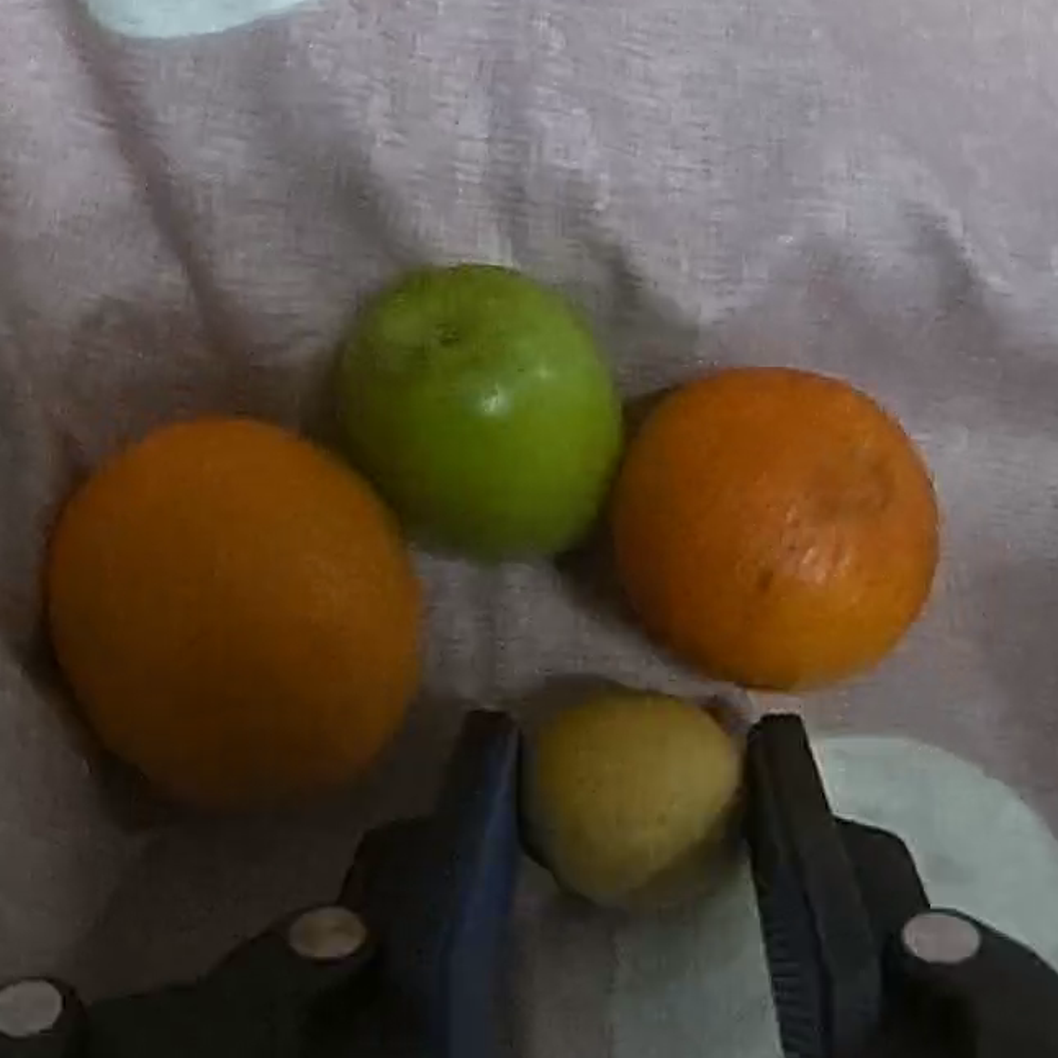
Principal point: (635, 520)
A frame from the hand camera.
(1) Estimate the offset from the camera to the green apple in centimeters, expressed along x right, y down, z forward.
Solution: (-1.8, -0.9, 11.0)
